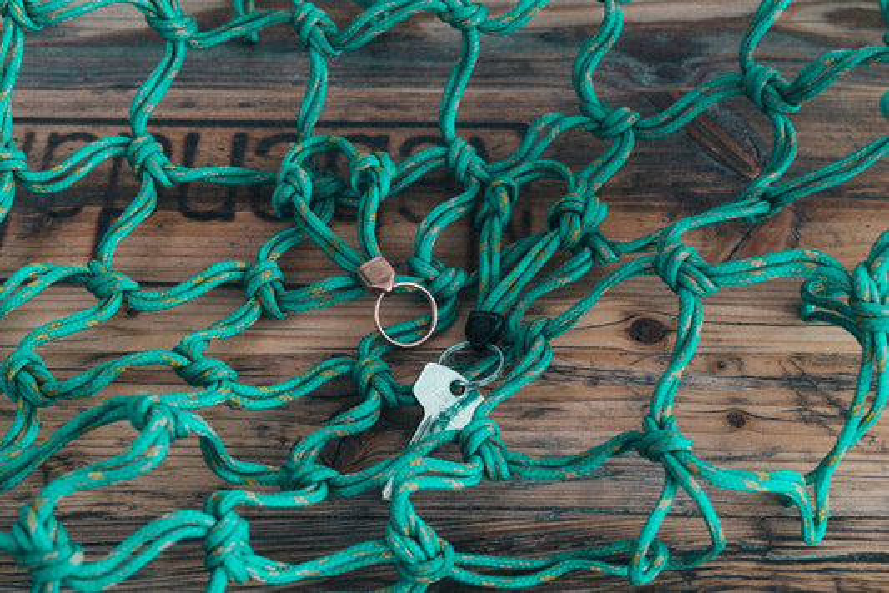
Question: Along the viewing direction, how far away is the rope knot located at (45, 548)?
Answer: The depth is 42.1 cm.

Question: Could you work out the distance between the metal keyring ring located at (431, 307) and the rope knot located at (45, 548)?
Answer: It comes to 18.9 cm.

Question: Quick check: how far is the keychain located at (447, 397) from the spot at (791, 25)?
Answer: Straight line: 27.0 cm.

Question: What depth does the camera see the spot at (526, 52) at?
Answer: I'd estimate 62.7 cm.

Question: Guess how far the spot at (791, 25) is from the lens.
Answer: 62.7 cm from the camera.

